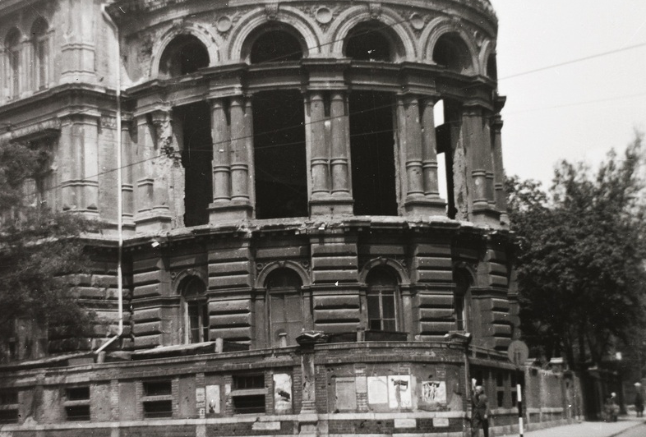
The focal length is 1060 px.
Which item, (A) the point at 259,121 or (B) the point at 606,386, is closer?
(A) the point at 259,121

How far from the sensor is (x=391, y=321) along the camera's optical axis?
121 feet

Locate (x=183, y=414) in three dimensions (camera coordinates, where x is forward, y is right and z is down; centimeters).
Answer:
(3082, -404, 569)

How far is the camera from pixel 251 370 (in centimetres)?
2995

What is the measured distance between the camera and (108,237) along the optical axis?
128ft

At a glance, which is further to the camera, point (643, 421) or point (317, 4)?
point (643, 421)

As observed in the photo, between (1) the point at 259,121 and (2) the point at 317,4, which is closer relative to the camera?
(2) the point at 317,4

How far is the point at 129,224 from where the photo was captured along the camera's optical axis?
130ft

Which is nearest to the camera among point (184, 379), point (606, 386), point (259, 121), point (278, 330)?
point (184, 379)

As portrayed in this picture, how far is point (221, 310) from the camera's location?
36.7 metres

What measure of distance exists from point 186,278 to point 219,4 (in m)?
9.91

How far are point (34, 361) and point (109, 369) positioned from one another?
4025 mm

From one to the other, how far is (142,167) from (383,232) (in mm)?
9587

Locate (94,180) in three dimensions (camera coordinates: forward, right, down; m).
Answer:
(39.02, -8.39, -1.41)

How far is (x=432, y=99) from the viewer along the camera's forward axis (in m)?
38.4

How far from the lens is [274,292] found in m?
37.0

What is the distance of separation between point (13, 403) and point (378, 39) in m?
18.2

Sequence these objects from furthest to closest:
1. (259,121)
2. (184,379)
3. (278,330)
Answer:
(259,121) → (278,330) → (184,379)

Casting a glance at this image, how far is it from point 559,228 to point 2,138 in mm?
24612

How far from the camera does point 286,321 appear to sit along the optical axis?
36869 mm

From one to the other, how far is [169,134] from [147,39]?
12.3 ft

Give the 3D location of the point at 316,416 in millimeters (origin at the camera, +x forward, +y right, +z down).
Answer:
(28370, -165, 5272)

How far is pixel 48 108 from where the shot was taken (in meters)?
39.8
